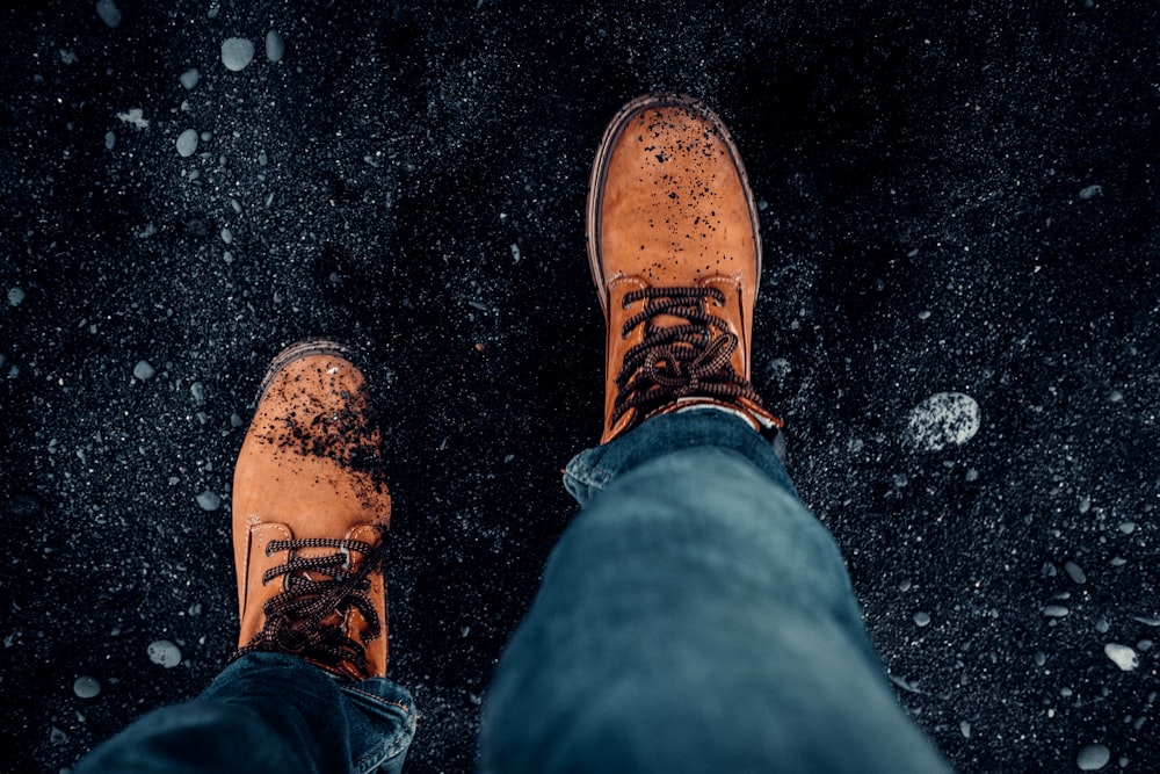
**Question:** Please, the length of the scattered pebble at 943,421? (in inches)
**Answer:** 2.1 in

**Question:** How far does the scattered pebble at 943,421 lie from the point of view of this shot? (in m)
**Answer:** 0.558 m

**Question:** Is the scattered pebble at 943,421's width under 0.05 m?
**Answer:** yes

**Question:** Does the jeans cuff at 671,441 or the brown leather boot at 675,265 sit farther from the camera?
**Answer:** the brown leather boot

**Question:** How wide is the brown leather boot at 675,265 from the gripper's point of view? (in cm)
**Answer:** 11.5 cm

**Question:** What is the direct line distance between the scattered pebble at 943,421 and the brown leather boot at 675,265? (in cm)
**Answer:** 22.0 cm

